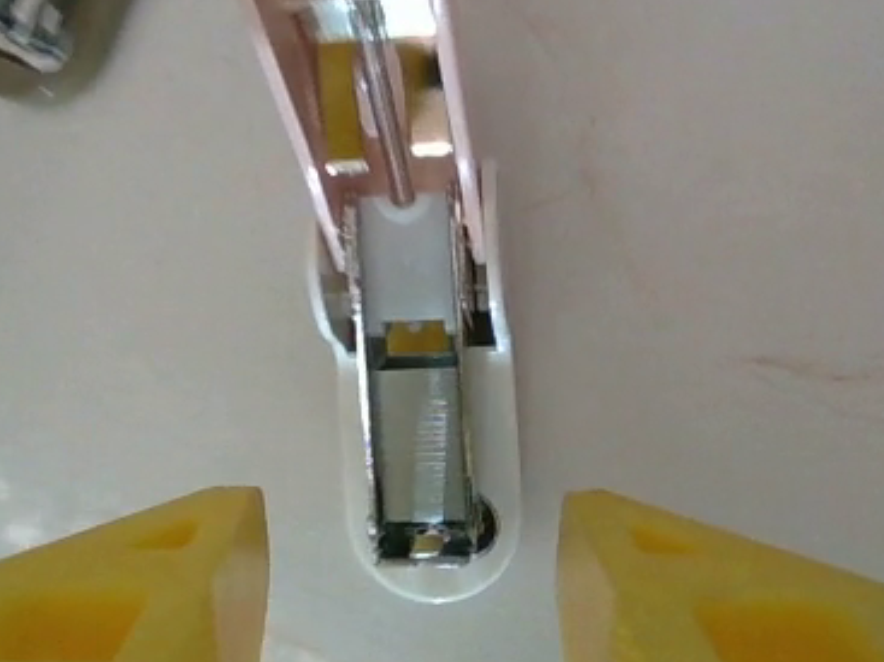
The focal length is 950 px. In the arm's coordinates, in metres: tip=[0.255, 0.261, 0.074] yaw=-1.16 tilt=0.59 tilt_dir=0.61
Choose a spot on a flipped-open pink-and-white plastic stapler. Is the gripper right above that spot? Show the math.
Flipped-open pink-and-white plastic stapler: pixel (417, 415)
Spot straight below the gripper: (450, 463)
Gap right in the image ≈ -0.005 m
Gap up in the image ≈ 0.006 m
Image right, in the arm's axes = (cos(yaw), sin(yaw)) = (cos(-1.16), sin(-1.16)) = (0.399, -0.917)
Image up, in the arm's axes = (-sin(yaw), cos(yaw)) = (0.917, 0.399)
Move = gap right · image right + gap up · image up = -0.005 · (0.399, -0.917) + 0.006 · (0.917, 0.399) = (0.004, 0.007) m
Goal = tip + move = (0.255, 0.261) + (0.004, 0.007) = (0.259, 0.268) m
Distance to move = √(0.004² + 0.007²) = 0.008 m
Lined up (within 0.02 m)? 0.008 < 0.02, so yes
